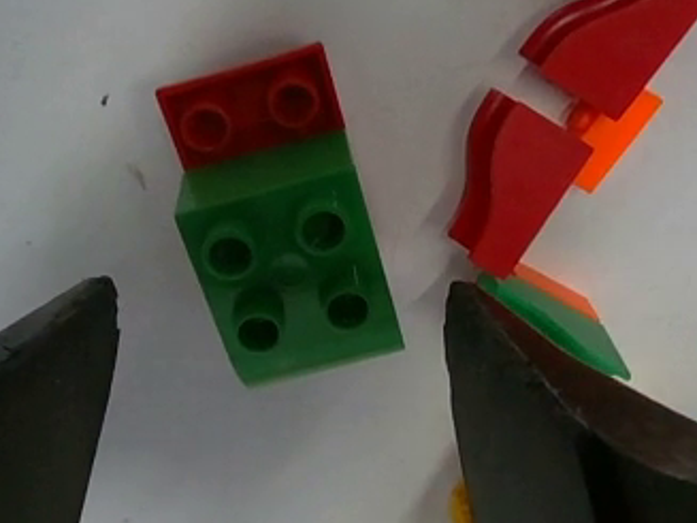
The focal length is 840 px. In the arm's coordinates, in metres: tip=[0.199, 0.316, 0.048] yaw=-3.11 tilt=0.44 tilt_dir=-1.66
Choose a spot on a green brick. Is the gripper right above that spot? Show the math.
Green brick: at (273, 225)
Spot straight below the gripper: (276, 298)
Error right in the image ≈ -0.001 m
Error up in the image ≈ 0.015 m
Image right, in the arm's axes = (cos(yaw), sin(yaw)) = (cos(-3.11), sin(-3.11)) = (-1.000, -0.032)
Image up, in the arm's axes = (-sin(yaw), cos(yaw)) = (0.032, -1.000)
Move = error right * image right + error up * image up = -0.001 * (-1.000, -0.032) + 0.015 * (0.032, -1.000) = (0.001, -0.015) m
Target = tip + move = (0.199, 0.316) + (0.001, -0.015) = (0.200, 0.301) m
Length of the move = sqrt(0.001^2 + (-0.015)^2) = 0.015 m
Lined up (within 0.02 m)? 0.015 < 0.02, so yes
